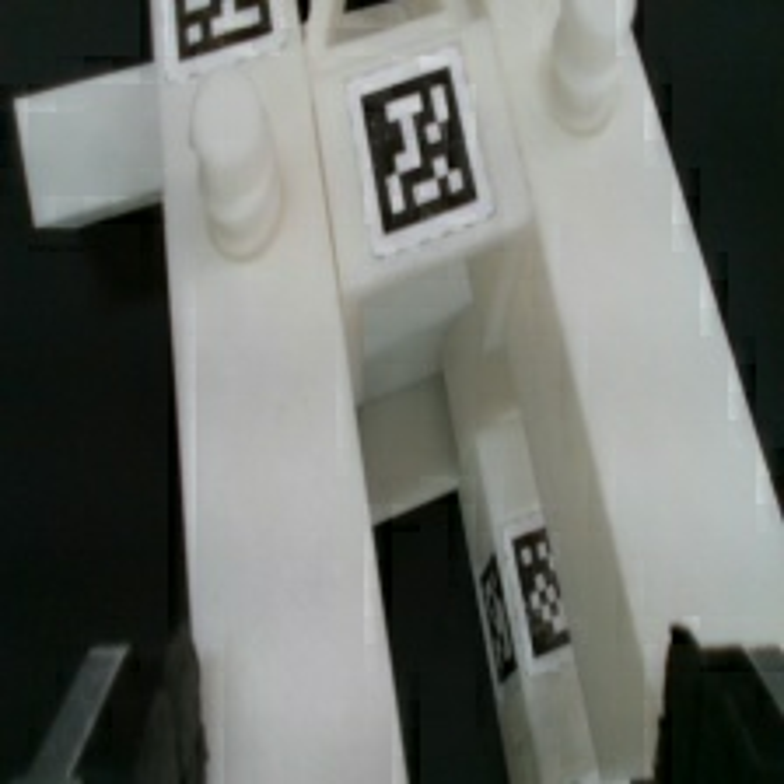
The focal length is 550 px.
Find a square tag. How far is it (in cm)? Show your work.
Position in the image: (421, 173)
Opposite edges: (361, 162), (478, 140)
Size in the image = √((478 − 361)² + (162 − 140)²) = 119 px
Real size ≈ 2.9 cm
Depth = focal length × real size / size in the image = 550 × 2.9 / 119 = 13.4 cm
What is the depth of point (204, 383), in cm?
11.7
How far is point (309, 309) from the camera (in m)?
0.12
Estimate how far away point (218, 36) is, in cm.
13.6
